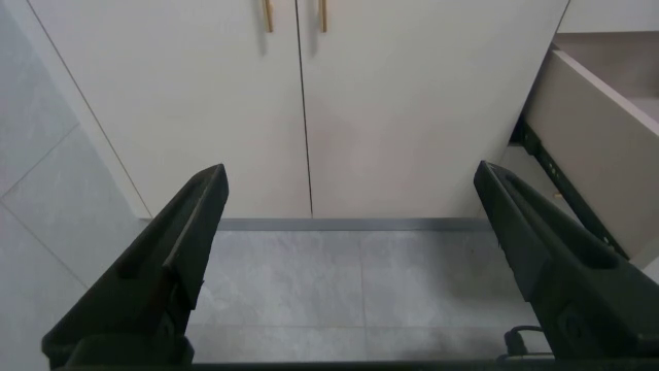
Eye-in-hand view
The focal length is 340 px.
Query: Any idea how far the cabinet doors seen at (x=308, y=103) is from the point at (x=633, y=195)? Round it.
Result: 49 cm.
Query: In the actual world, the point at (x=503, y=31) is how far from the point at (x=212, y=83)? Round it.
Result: 48 cm.
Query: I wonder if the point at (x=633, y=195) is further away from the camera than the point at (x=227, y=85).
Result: No.
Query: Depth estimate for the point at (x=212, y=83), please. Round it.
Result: 59 cm.
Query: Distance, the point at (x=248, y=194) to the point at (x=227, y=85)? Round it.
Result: 28 cm.
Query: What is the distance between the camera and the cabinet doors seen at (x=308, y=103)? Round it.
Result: 61 cm.
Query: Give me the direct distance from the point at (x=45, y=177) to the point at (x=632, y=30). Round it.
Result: 99 cm.
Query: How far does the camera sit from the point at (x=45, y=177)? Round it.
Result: 57 cm.
